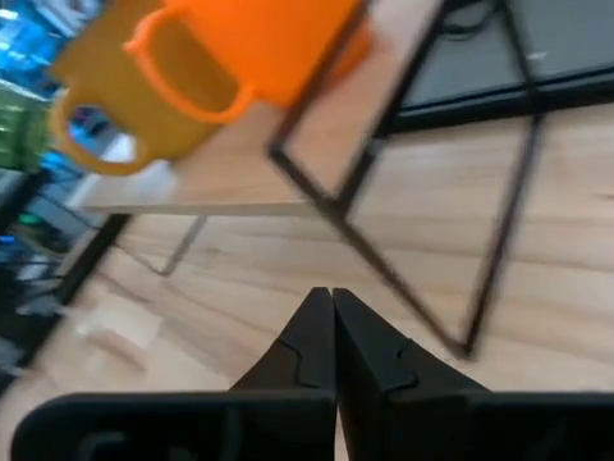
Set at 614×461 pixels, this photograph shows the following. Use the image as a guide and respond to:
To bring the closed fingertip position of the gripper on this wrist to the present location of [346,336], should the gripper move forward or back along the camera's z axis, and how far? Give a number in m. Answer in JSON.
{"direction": "back", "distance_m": 0.029}

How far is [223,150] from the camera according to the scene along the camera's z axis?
0.254 m

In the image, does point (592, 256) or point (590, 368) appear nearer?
point (590, 368)

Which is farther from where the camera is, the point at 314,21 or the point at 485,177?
the point at 485,177

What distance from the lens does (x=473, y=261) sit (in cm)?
28.3

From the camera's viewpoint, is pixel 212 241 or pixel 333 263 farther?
pixel 212 241

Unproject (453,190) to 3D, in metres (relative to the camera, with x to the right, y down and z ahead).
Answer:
(0.116, -0.032, 0.334)

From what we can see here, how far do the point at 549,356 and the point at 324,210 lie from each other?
0.159 meters

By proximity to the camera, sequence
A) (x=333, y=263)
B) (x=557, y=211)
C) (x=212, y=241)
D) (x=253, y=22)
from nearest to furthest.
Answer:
1. (x=253, y=22)
2. (x=557, y=211)
3. (x=333, y=263)
4. (x=212, y=241)

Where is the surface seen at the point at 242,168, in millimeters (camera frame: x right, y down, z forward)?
(-34, -33, 221)

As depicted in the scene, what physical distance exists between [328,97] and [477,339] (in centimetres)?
16.5

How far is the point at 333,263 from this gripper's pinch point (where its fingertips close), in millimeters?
257

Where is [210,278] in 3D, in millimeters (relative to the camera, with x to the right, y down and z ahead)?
(-109, 54, 466)

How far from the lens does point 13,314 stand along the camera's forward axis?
2.091 feet

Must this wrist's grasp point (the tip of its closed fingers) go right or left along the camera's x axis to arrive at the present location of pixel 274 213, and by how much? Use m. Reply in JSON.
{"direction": "left", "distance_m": 0.023}

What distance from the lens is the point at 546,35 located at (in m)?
0.353

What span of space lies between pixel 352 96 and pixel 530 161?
0.604 feet

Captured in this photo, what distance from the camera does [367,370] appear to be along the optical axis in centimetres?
7.0

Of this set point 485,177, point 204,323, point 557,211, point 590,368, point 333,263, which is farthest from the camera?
point 204,323

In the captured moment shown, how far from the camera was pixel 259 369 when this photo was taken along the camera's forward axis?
0.212 feet

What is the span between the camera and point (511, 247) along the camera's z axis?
0.273m

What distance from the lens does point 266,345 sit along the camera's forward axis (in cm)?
35.0

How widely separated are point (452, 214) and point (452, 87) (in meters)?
0.147

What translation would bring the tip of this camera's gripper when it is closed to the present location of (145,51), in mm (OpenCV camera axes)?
(-76, -95, 65)

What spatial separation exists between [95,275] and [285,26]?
0.622 m

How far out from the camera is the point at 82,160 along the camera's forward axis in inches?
10.39

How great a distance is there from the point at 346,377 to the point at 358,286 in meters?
0.249
